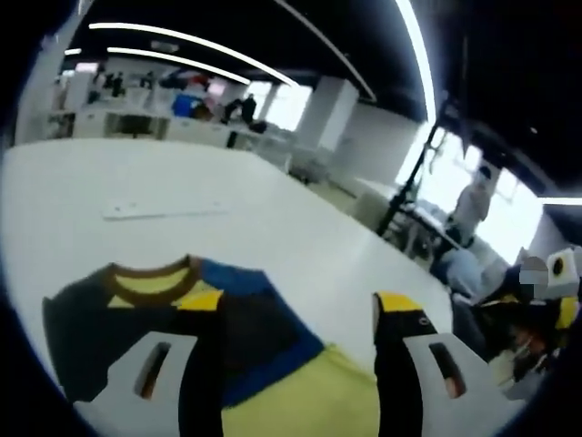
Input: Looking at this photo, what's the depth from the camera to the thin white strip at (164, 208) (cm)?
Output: 31.1
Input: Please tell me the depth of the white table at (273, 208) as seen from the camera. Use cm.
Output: 52.1
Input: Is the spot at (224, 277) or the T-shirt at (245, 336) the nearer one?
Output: T-shirt at (245, 336)
